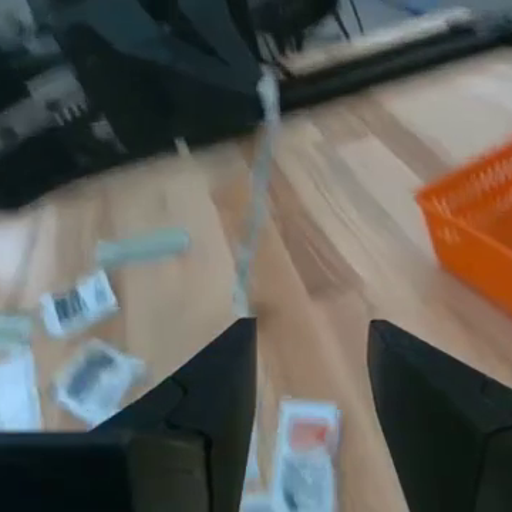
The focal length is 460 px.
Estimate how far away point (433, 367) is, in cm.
7.9
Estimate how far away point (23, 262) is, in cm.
43.1
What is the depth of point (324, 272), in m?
0.339
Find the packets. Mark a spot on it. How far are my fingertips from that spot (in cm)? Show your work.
Where the fingertips would meet: pixel (318, 336), depth ≈ 10.9 cm
Packets: pixel (80, 305), depth ≈ 36.8 cm
Forward = object depth - fingertip depth = 36.8 - 10.9 = 25.9 cm
Right of the fingertips ≈ -16.5 cm
Down from the fingertips ≈ 1.9 cm
Distance = √(forward² + right² + down²) = √(25.9² + (-16.5)² + 1.9²) = 30.8 cm
